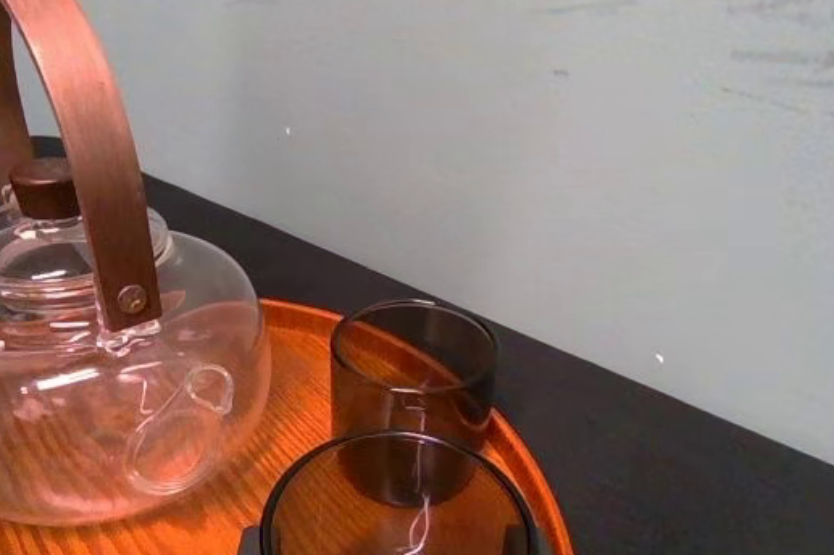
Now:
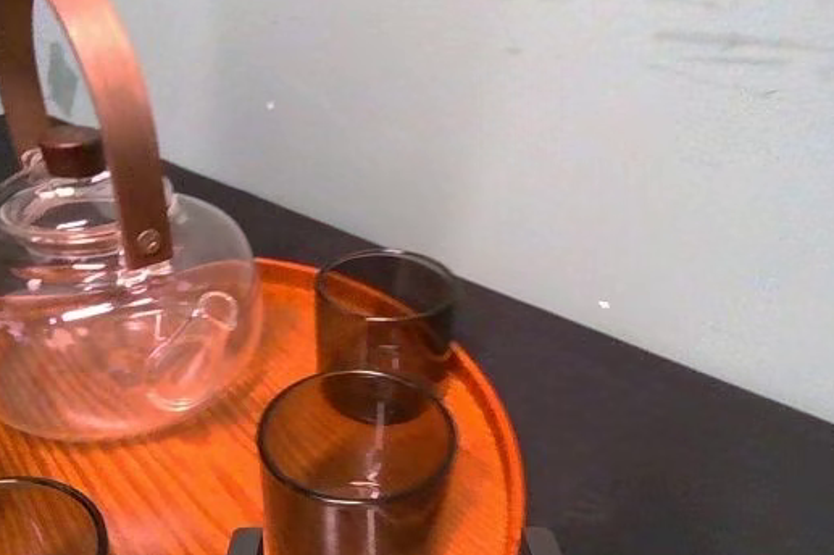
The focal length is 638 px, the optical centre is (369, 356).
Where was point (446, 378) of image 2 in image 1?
[483, 448]
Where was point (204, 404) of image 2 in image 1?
[200, 481]
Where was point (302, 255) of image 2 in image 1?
[319, 297]
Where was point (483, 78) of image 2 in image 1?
[524, 102]
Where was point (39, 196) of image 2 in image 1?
[18, 235]
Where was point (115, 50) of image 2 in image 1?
[89, 72]
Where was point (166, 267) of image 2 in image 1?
[154, 326]
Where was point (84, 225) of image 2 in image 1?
[63, 275]
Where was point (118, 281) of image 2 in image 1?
[98, 343]
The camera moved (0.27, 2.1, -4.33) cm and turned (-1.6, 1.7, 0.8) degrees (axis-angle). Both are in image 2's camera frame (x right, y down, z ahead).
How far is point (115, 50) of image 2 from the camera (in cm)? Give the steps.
Match in image 1: (89, 72)
Lens distortion: small
Corrected for the turn = (89, 72) rotated by (1.6, -1.7, -0.8) degrees = (58, 50)
Disparity in x = 58 - 115 = -57 px
Pixels from centre = 58 - 369 = -311 px
Depth = (focal length * move right - pixels from centre * move ahead) / disparity = (638 * 0.27 - (-311) * (-4.33)) / (-57) = (172.26 - 1346.63) / (-57) = -1174.37 / (-57) = 20.6 cm
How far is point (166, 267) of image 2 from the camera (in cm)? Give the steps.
Match in image 1: (154, 326)
Lens distortion: small
Corrected for the turn = (154, 326) rotated by (1.6, -1.7, -0.8) degrees = (132, 311)
Disparity in y = 311 - 267 = 44 px
Pixels from centre = 311 - 356 = -45 px
Depth = (focal length * move down - pixels from centre * move ahead) / disparity = (638 * 2.1 - (-45) * (-4.33)) / 44 = (1339.8 - 194.85) / 44 = 1144.95 / 44 = 26.0 cm
